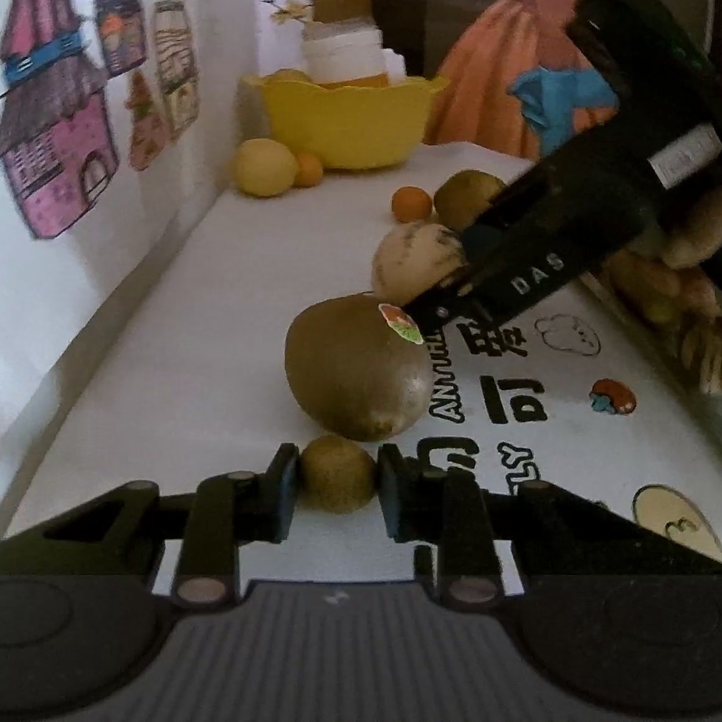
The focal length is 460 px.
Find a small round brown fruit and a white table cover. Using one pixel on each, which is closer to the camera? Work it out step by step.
Small round brown fruit: at (337, 473), depth ≈ 13.6 cm
White table cover: at (514, 405), depth ≈ 20.2 cm
Compare the depths: 13.6 < 20.2
Closer: small round brown fruit
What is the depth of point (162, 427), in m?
0.184
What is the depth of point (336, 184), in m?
0.432
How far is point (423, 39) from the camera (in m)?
0.664
